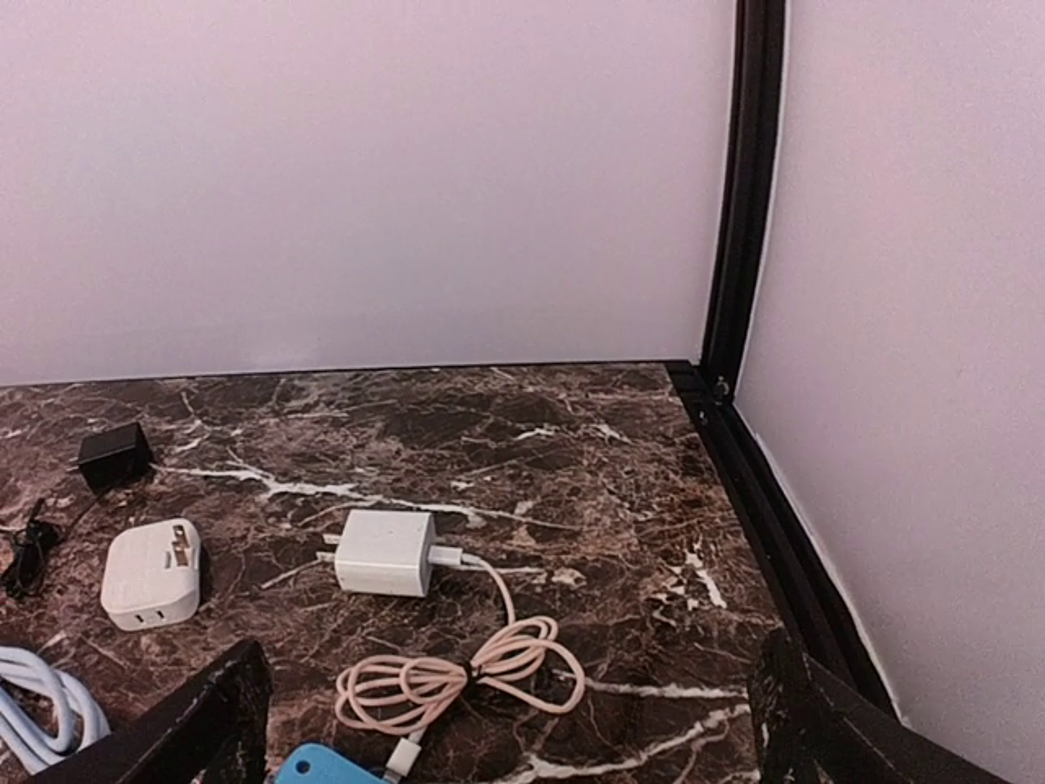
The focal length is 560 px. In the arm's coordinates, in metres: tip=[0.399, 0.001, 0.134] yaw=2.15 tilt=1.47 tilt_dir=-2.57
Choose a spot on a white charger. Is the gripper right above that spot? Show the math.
White charger: pixel (384, 551)
Going straight down, the gripper lands: below the picture
Offset right in the picture ≈ -0.059 m
Offset up in the picture ≈ 0.124 m
Picture right, in the arm's axes = (cos(yaw), sin(yaw)) = (cos(2.15), sin(2.15)) = (-0.547, 0.837)
Picture up, in the arm's axes = (-sin(yaw), cos(yaw)) = (-0.837, -0.547)
Move = offset right · picture right + offset up · picture up = -0.059 · (-0.547, 0.837) + 0.124 · (-0.837, -0.547) = (-0.072, -0.117) m
New position = tip + move = (0.399, 0.001) + (-0.072, -0.117) = (0.327, -0.116) m
Length of the move = √((-0.072)² + (-0.117)²) = 0.137 m
Lined up (within 0.02 m)? 0.137 ≥ 0.02, so no
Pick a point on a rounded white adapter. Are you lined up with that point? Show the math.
Rounded white adapter: pixel (151, 575)
Going straight down, the gripper lands: below the picture
Offset right in the picture ≈ -0.188 m
Offset up in the picture ≈ 0.104 m
Picture right, in the arm's axes = (cos(yaw), sin(yaw)) = (cos(2.15), sin(2.15)) = (-0.547, 0.837)
Picture up, in the arm's axes = (-sin(yaw), cos(yaw)) = (-0.837, -0.547)
Move = offset right · picture right + offset up · picture up = -0.188 · (-0.547, 0.837) + 0.104 · (-0.837, -0.547) = (0.016, -0.214) m
New position = tip + move = (0.399, 0.001) + (0.016, -0.214) = (0.415, -0.213) m
Length of the move = √(0.016² + (-0.214)²) = 0.215 m
Lined up (within 0.02 m)? 0.215 ≥ 0.02, so no
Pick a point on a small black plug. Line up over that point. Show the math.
Small black plug: pixel (115, 454)
Going straight down, the gripper lands: below the picture
Offset right in the picture ≈ -0.272 m
Offset up in the picture ≈ 0.197 m
Picture right, in the arm's axes = (cos(yaw), sin(yaw)) = (cos(2.15), sin(2.15)) = (-0.547, 0.837)
Picture up, in the arm's axes = (-sin(yaw), cos(yaw)) = (-0.837, -0.547)
Move = offset right · picture right + offset up · picture up = -0.272 · (-0.547, 0.837) + 0.197 · (-0.837, -0.547) = (-0.016, -0.335) m
New position = tip + move = (0.399, 0.001) + (-0.016, -0.335) = (0.383, -0.334) m
Length of the move = √((-0.016)² + (-0.335)²) = 0.335 m
Lined up before the move (within 0.02 m)? 0.335 ≥ 0.02, so no
